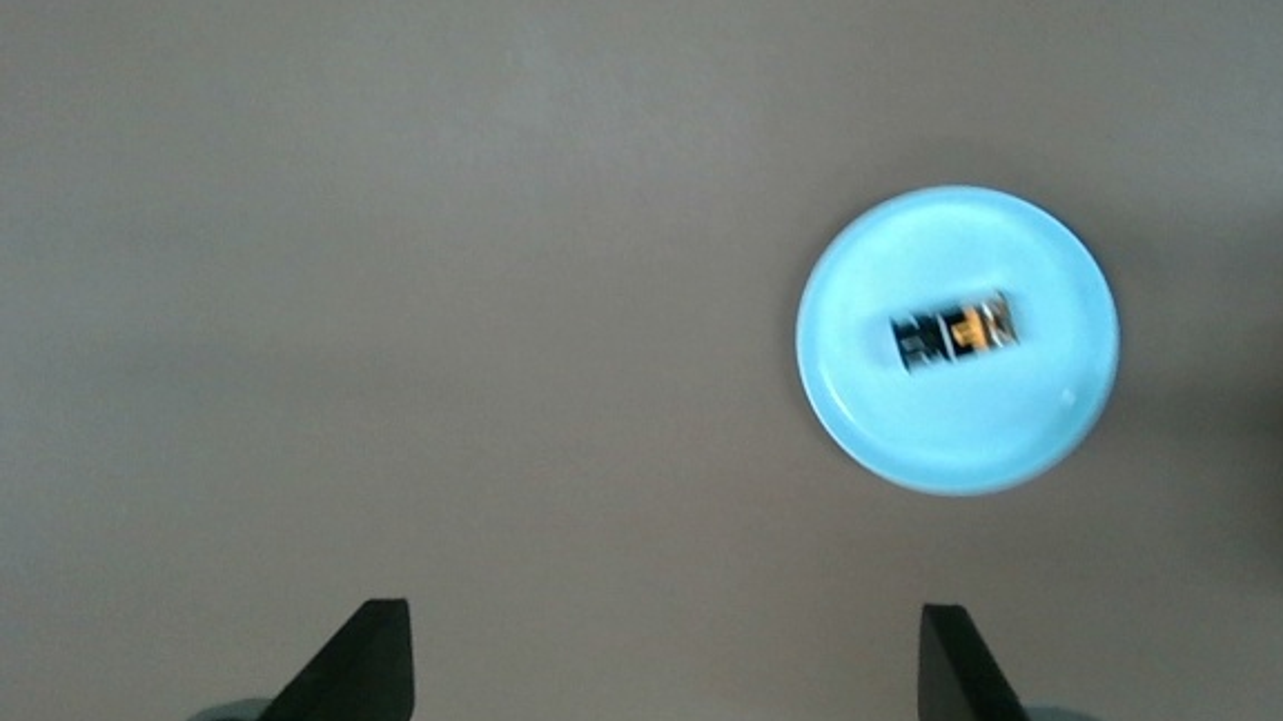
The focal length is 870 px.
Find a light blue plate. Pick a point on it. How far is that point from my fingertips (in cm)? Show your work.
Where the fingertips would meet: at (665, 651), depth ≈ 16.4 cm
Light blue plate: at (972, 426), depth ≈ 53.3 cm
Ahead = object depth - fingertip depth = 53.3 - 16.4 = 36.9 cm
Right of the fingertips ≈ 16.6 cm
Down from the fingertips ≈ 0.0 cm
Distance = √(ahead² + right² + down²) = √(36.9² + 16.6² + 0.0²) = 40.5 cm
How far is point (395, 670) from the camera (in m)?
0.144
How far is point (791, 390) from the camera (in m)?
0.553
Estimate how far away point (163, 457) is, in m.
0.633
